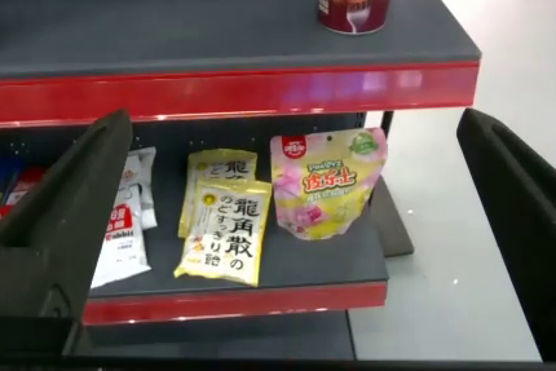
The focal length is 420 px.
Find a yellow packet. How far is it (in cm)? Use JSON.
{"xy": [223, 246], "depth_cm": 70.6}
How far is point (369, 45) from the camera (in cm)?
37.2
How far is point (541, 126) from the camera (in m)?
1.761
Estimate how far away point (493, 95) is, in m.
1.880
